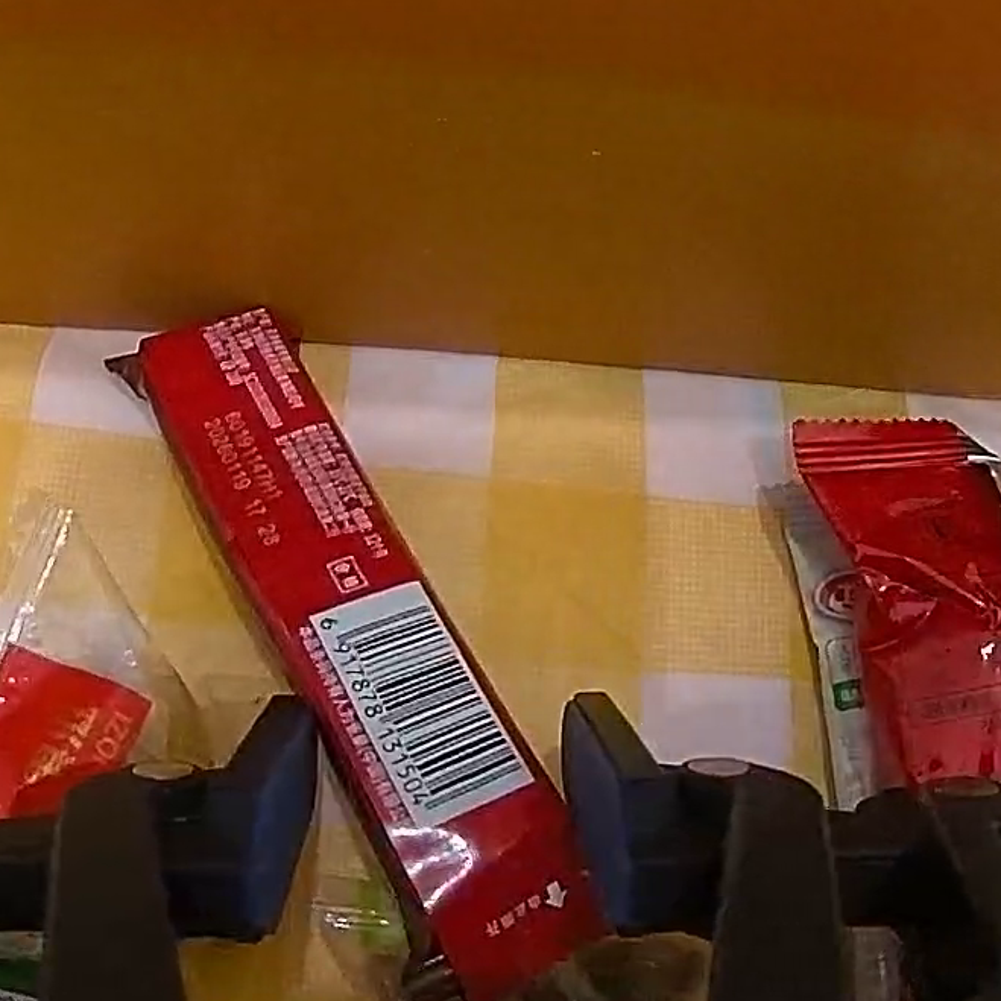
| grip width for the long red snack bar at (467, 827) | 2.3 cm |
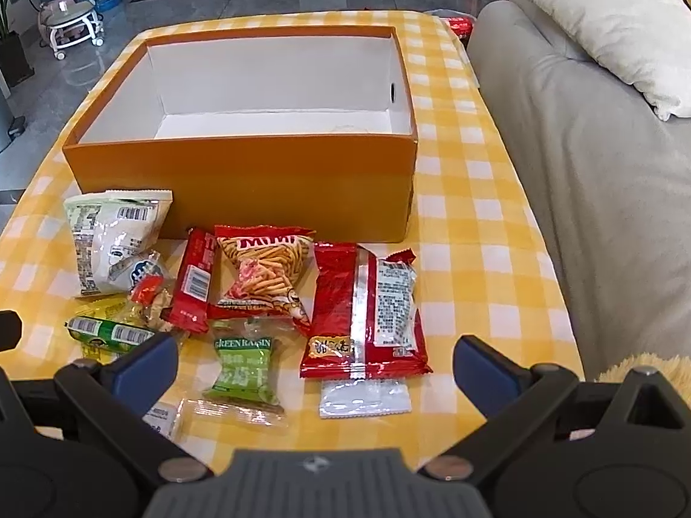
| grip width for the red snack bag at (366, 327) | 7.4 cm |
